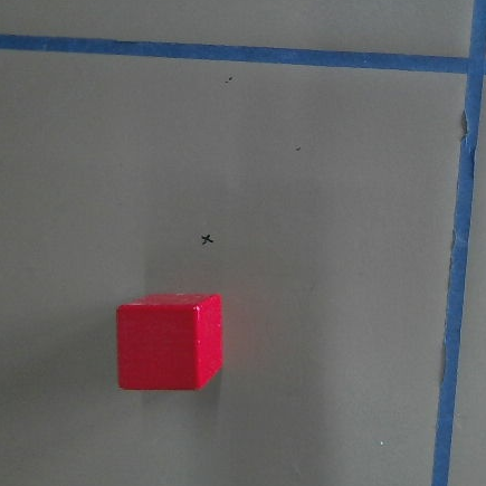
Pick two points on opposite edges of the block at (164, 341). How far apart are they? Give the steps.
Actual span ~ 6.5 cm
Opposite edges: (117, 341), (221, 341)
Apparent span = 221 - 117 = 104 px
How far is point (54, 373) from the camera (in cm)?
35.3
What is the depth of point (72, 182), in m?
0.349
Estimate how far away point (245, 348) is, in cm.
34.4
